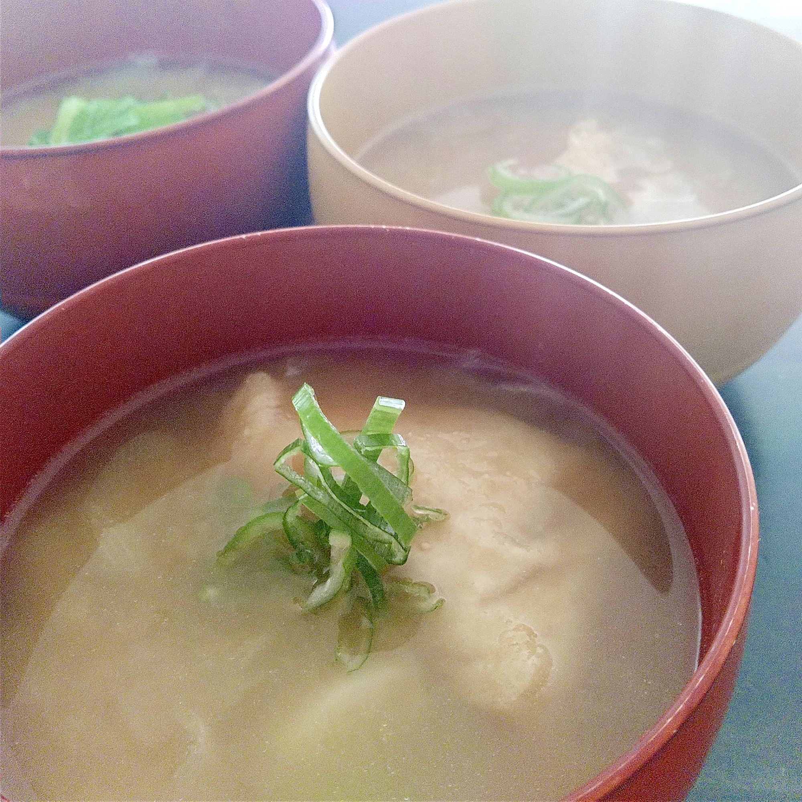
### width of the green onion garnish at x=345, y=521?
Options: 40.8 cm | 18.7 cm | 3.9 cm | 8.5 cm
3.9 cm

### Report the depth value at the green onion garnish at x=345, y=521.
Options: 17.5 cm | 78.2 cm | 37.0 cm
17.5 cm

